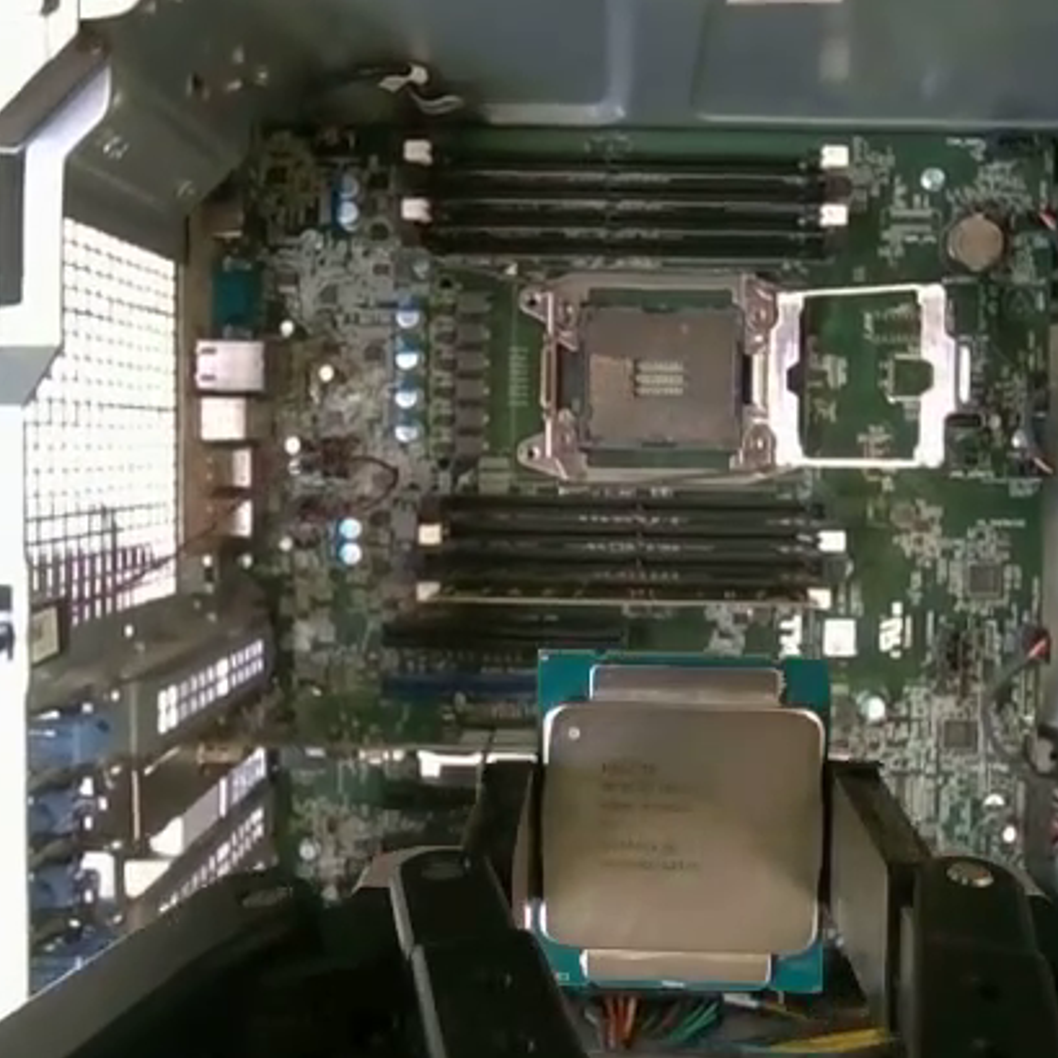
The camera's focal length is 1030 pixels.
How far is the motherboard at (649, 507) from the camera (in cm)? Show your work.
Physical size ≈ 28.9 cm
Endpoints: (259, 507), (1038, 507)
Apparent size = 1038 - 259 = 779 px
Depth = focal length * physical size / apparent size = 1030 * 28.9 / 779 = 38.2 cm
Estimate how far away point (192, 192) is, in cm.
31.9
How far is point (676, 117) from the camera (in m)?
0.36
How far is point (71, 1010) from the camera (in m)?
0.08
